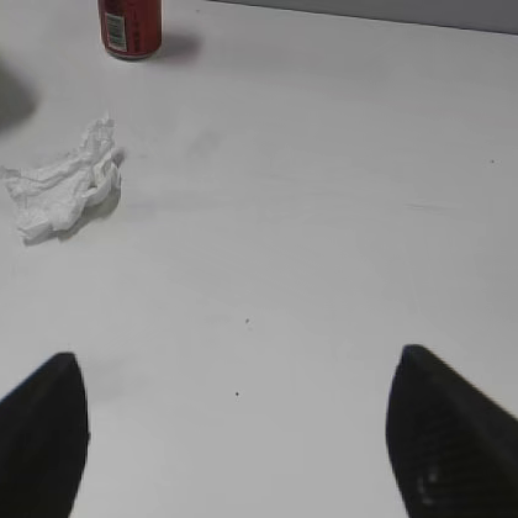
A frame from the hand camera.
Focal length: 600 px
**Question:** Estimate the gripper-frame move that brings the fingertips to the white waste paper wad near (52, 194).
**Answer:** left 5.2in, then down 2.2in, then forward 13.0in

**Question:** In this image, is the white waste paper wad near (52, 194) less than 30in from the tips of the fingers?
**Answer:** yep

